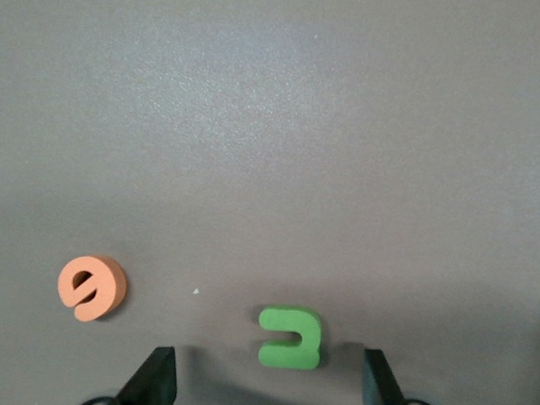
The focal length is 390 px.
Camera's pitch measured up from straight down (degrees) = 10 deg
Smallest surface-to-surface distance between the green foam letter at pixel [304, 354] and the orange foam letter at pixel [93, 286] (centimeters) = 5.8 cm
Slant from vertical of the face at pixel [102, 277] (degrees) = 89 deg
